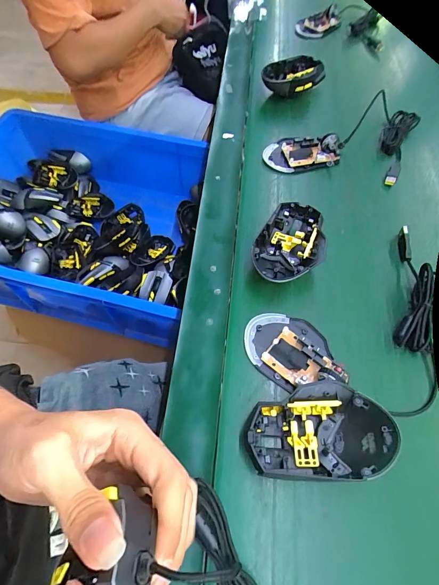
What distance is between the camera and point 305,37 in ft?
2.085

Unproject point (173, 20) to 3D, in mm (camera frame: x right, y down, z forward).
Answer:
(-103, -606, 714)

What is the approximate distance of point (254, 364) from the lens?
1.062 ft

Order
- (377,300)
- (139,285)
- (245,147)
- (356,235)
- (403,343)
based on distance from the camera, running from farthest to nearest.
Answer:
(139,285) → (245,147) → (356,235) → (377,300) → (403,343)

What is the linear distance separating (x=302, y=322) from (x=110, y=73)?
2.491ft

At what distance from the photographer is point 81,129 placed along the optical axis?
791 mm

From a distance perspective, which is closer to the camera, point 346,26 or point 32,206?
point 346,26

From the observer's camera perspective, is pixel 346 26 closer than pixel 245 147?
No

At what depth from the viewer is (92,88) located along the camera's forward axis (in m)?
0.756

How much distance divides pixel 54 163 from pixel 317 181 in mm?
728

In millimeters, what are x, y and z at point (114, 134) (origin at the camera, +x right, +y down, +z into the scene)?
(-253, -382, 774)

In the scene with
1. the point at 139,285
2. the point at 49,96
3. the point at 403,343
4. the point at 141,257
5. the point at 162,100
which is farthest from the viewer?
the point at 49,96

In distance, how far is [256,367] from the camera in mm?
323

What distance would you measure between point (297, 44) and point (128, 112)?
427 mm

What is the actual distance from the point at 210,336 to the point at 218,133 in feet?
1.094

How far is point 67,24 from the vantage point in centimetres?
56.9

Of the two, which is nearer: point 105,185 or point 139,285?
point 139,285

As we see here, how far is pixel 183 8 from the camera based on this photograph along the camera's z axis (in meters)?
0.690

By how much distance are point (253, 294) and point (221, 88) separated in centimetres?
41.0

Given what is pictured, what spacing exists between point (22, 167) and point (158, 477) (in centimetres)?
96.9

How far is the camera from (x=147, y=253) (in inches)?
29.06

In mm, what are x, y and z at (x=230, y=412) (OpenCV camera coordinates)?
(11, 116, 309)

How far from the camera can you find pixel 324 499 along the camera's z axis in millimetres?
271
